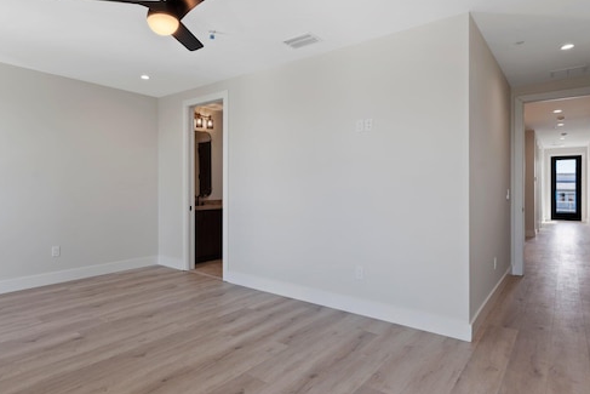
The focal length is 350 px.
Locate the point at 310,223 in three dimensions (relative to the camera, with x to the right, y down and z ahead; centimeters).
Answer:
(16, 28, 374)

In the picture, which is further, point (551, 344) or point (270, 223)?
point (270, 223)

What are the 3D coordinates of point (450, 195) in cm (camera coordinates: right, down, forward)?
(124, -1, 293)

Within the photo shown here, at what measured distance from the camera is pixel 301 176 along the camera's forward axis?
3.82m

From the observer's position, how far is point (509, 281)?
15.4 feet

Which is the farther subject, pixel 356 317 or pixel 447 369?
pixel 356 317

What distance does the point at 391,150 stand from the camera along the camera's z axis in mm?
3214

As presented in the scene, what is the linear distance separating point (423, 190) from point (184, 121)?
3491 mm

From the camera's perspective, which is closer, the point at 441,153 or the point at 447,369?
the point at 447,369

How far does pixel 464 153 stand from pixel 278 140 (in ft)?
6.32

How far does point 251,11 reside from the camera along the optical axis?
108 inches

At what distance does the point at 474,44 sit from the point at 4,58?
15.4 ft

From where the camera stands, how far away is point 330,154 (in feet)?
11.8

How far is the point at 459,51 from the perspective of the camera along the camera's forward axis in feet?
9.45

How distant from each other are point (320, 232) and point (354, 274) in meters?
0.54

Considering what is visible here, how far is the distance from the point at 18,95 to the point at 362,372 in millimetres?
4621

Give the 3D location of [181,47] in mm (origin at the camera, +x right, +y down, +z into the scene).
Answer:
(-1139, -1483, 3436)

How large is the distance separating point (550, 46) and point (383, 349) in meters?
3.27

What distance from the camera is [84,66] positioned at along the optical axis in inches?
155

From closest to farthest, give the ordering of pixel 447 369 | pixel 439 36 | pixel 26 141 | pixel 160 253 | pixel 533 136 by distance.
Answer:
1. pixel 447 369
2. pixel 439 36
3. pixel 26 141
4. pixel 160 253
5. pixel 533 136

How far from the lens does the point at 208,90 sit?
470cm

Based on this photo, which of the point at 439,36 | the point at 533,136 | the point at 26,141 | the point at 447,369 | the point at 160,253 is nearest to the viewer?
the point at 447,369

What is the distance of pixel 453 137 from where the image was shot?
2.92 metres
